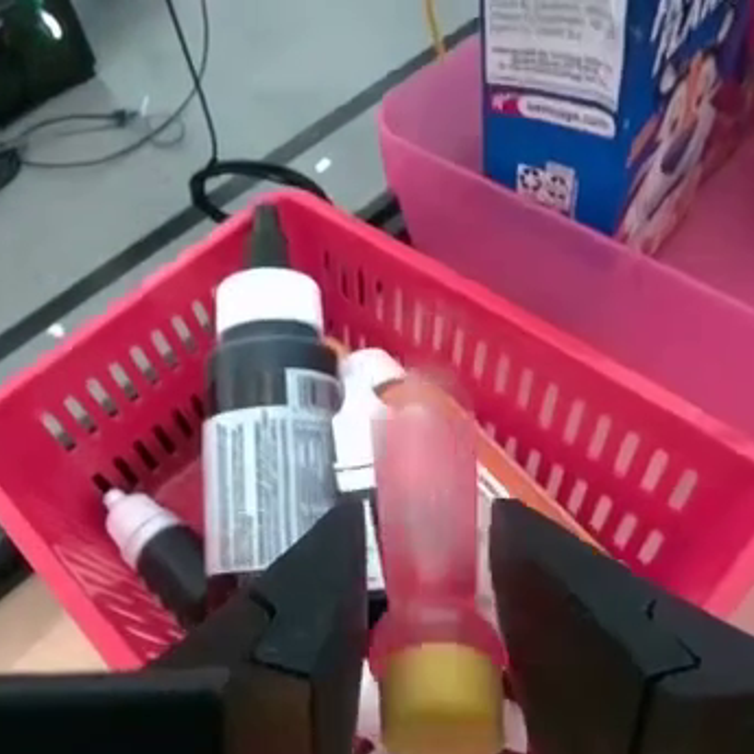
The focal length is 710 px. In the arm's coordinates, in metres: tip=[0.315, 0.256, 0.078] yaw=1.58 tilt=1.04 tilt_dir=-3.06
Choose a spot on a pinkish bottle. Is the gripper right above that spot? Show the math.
Pinkish bottle: pixel (420, 545)
Going straight down, the gripper lands at: (423, 523)
Error right in the picture ≈ 0.000 m
Error up in the picture ≈ -0.009 m
Picture right, in the arm's axes = (cos(yaw), sin(yaw)) = (cos(1.58), sin(1.58)) = (-0.009, 1.000)
Picture up, in the arm's axes = (-sin(yaw), cos(yaw)) = (-1.000, -0.009)
Move = error right × picture right + error up × picture up = 0.000 × (-0.009, 1.000) + (-0.009) × (-1.000, -0.009) = (0.009, 0.000) m
New position = tip + move = (0.315, 0.256) + (0.009, 0.000) = (0.324, 0.256) m
Length of the move = √(0.009² + 0.000²) = 0.009 m
Lined up (within 0.02 m)? 0.009 < 0.02, so yes
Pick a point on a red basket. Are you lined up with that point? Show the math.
Red basket: pixel (680, 473)
Going straight down, the gripper lands at: (423, 523)
Error right in the picture ≈ 0.053 m
Error up in the picture ≈ 0.026 m
Picture right, in the arm's axes = (cos(yaw), sin(yaw)) = (cos(1.58), sin(1.58)) = (-0.009, 1.000)
Picture up, in the arm's axes = (-sin(yaw), cos(yaw)) = (-1.000, -0.009)
Move = error right × picture right + error up × picture up = 0.053 × (-0.009, 1.000) + 0.026 × (-1.000, -0.009) = (-0.026, 0.053) m
New position = tip + move = (0.315, 0.256) + (-0.026, 0.053) = (0.289, 0.309) m
Length of the move = √((-0.026)² + 0.053²) = 0.059 m
Lined up (within 0.02 m)? 0.059 ≥ 0.02, so no
